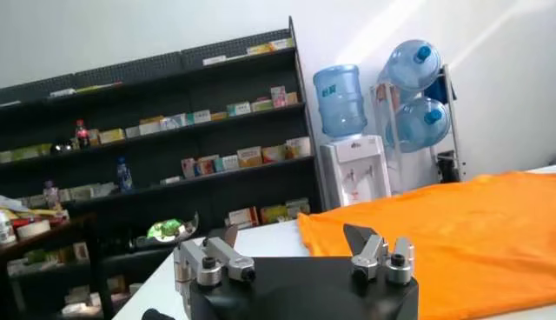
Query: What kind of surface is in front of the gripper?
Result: It is a white tabletop.
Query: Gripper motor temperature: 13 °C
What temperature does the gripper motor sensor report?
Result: 13 °C
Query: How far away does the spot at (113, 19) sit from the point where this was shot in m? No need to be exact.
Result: 1.9 meters
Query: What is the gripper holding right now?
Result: Nothing, its jaws are empty.
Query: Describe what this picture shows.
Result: A robot gripper points over a white table with a bright orange cloth on it, with dark shelves of small boxes and a water dispenser with large blue bottles in the background.
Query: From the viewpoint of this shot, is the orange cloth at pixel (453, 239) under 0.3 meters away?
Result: no
